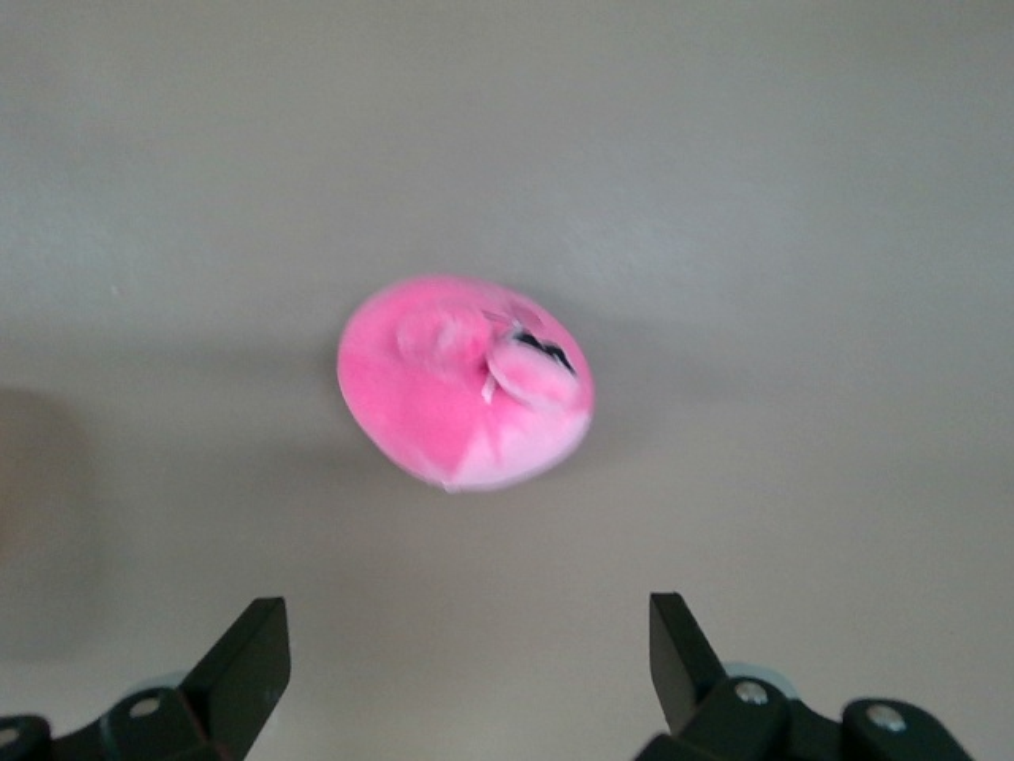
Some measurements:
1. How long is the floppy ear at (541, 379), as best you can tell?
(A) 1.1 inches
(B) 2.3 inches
(B) 2.3 inches
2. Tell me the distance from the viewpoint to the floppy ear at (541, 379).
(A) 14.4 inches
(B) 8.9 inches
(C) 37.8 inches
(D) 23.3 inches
(A) 14.4 inches
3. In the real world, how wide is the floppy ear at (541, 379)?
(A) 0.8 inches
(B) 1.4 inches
(B) 1.4 inches
